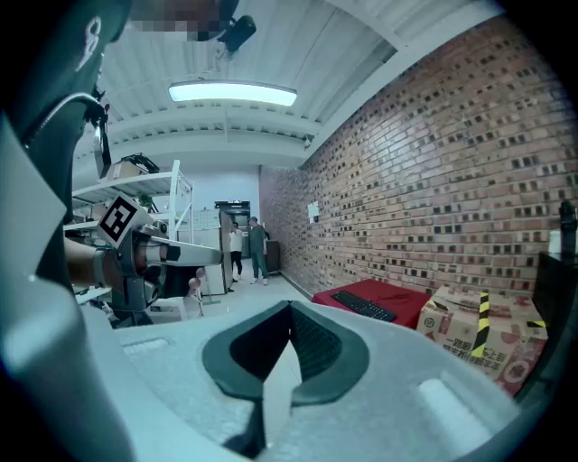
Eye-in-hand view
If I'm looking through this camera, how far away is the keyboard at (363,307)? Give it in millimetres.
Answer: about 662 mm
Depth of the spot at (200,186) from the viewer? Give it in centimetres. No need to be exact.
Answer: about 534 cm
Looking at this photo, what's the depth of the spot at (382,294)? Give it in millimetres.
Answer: about 794 mm
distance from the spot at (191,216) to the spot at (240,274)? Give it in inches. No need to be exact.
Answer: about 95 in
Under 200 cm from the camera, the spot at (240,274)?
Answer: no
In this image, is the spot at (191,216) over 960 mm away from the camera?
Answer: yes
